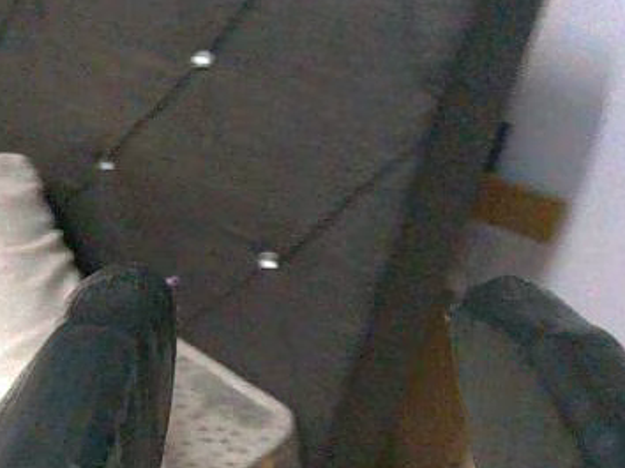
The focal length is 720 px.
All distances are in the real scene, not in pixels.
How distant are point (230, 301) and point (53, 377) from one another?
0.720 m

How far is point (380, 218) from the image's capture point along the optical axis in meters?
0.658

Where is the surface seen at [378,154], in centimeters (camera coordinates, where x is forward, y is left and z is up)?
(64.5, -5.8, 6.9)

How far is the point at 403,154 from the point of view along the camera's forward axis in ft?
2.081

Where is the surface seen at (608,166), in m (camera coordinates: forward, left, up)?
(0.882, -0.350, 0.078)

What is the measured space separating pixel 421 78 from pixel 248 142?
0.634 feet

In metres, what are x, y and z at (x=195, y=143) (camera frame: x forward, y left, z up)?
(0.758, 0.125, 0.095)

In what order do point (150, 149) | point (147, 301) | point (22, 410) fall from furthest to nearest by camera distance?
point (150, 149) → point (147, 301) → point (22, 410)

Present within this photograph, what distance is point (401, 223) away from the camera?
654 mm

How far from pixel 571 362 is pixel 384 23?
22.87 inches

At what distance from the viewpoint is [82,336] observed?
7.2 cm

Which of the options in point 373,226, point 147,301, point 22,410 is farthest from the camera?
point 373,226

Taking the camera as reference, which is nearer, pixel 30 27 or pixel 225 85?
pixel 225 85

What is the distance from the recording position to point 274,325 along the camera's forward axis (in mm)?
758

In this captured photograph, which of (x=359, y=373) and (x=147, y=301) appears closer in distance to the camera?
(x=147, y=301)

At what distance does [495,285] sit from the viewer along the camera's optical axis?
10.1cm

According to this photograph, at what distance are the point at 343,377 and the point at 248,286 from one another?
13.9cm

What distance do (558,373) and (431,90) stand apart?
562 mm

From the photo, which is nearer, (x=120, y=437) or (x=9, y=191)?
(x=120, y=437)

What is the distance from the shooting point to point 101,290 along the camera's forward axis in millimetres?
84

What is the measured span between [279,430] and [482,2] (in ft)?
1.453

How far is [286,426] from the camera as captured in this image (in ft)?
2.404

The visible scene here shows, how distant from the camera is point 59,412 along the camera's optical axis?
62mm
